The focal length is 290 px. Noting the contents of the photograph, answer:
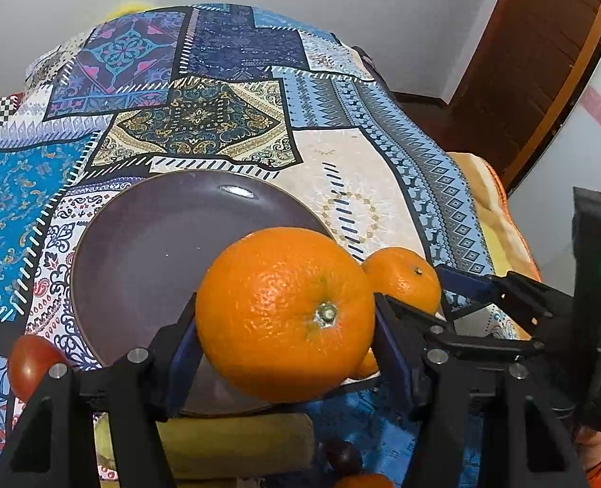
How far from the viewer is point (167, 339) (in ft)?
0.271

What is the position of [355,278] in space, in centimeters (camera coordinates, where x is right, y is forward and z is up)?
(1.8, 9.6, -1.1)

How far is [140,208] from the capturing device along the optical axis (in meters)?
0.202

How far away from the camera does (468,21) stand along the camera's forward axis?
1.328m

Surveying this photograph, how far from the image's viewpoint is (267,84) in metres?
0.379

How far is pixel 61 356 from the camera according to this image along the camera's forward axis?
120mm

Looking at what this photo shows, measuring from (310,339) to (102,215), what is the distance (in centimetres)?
18.4

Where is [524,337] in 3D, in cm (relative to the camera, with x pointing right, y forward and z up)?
(22.8, 22.4, -10.0)

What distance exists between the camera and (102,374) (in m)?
0.066

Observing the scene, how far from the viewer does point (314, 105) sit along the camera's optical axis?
1.257ft

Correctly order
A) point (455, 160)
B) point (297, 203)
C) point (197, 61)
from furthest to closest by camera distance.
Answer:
point (197, 61) → point (455, 160) → point (297, 203)

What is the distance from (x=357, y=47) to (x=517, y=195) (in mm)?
1148

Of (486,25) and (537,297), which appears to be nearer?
(537,297)

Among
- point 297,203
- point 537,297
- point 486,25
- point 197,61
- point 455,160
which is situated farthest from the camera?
point 486,25

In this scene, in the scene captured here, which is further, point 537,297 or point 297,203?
point 297,203

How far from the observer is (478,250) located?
26.2 cm

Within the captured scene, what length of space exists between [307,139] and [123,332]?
290 millimetres

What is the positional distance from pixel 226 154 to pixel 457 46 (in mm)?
2146

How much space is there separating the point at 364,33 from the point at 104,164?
1597 mm

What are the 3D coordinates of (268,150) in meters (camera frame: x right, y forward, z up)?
(-0.036, 0.323, 0.107)

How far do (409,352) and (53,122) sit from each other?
46.1 cm

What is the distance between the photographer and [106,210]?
184 mm

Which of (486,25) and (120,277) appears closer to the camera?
(120,277)
